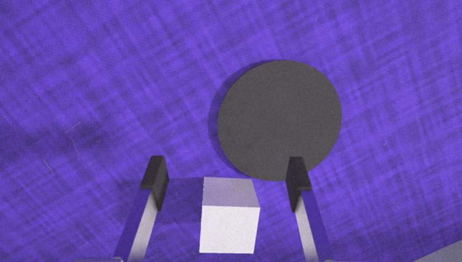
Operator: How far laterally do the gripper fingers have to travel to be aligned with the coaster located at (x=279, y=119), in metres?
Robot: 0.036 metres right
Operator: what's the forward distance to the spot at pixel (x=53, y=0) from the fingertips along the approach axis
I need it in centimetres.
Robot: 7.5 centimetres
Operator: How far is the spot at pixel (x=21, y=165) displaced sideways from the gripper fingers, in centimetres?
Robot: 15.0 centimetres left
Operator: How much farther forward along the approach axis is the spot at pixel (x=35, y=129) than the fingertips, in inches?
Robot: 1.9 inches
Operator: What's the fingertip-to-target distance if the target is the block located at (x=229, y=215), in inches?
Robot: 2.0 inches
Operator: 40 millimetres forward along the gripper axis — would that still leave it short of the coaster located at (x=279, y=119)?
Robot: Yes
